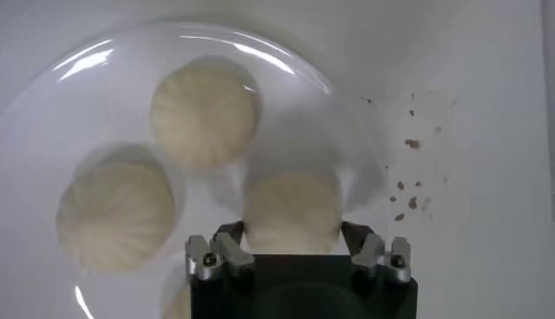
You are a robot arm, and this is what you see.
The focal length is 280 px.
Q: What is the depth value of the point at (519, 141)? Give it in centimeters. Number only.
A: 27.9
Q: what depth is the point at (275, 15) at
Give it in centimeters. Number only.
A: 25.6
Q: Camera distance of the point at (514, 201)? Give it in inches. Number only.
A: 10.8
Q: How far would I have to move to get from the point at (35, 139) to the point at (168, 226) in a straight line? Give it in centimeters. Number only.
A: 11.6
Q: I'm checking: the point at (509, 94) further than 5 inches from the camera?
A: yes
